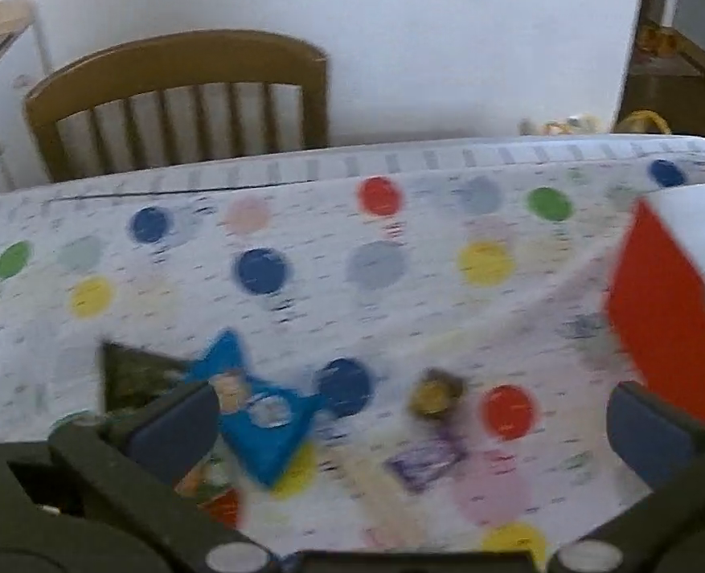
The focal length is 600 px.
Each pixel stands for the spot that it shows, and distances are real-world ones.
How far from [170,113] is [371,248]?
0.523 metres

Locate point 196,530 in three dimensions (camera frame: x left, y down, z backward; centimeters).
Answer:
(2.0, 3.1, -7.0)

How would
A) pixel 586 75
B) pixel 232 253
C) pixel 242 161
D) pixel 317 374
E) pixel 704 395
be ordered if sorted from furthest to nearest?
pixel 586 75
pixel 242 161
pixel 232 253
pixel 317 374
pixel 704 395

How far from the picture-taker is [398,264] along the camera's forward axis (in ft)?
1.534

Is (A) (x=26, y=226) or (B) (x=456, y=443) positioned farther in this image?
(A) (x=26, y=226)

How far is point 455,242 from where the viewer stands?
483 mm

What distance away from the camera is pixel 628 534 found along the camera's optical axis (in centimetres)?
6.1

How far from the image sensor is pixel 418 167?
557 mm

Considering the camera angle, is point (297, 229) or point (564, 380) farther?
point (297, 229)

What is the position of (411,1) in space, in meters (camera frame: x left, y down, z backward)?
(-0.108, -0.560, -1.082)

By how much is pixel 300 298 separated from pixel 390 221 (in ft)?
0.366

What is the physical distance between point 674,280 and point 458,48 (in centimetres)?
97.8

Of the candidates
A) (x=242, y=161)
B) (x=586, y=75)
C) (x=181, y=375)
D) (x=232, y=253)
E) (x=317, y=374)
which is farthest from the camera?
(x=586, y=75)

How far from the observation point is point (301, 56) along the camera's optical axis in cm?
74.8

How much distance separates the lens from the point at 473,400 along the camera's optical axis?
375 millimetres

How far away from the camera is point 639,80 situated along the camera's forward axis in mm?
2303

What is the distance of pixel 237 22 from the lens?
3.516 feet

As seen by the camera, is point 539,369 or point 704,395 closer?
point 704,395

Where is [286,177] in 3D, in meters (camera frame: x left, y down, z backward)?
(0.062, -0.101, -0.552)

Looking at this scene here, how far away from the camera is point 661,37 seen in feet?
8.117

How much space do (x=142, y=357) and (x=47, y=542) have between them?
31.2 centimetres

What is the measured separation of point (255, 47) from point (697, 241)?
606 millimetres

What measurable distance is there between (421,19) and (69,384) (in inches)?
40.42
